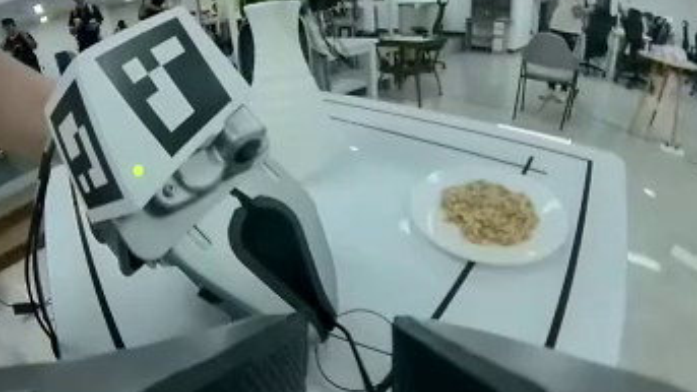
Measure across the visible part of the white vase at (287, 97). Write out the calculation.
Actual span ≈ 19.7 cm
Edges: (260, 3), (310, 175)
Apparent span = √((310 − 260)² + (175 − 3)²) = 179 px
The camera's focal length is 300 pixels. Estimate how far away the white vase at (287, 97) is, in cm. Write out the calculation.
Distance = focal length × actual span ÷ apparent span = 300 × 19.7 ÷ 179 = 33.0 cm
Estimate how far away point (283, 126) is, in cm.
33.0
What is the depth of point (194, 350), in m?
0.071
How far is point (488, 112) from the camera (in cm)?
282.7
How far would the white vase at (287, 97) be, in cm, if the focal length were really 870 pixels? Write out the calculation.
Distance = focal length × actual span ÷ apparent span = 870 × 19.7 ÷ 179 = 95.7 cm
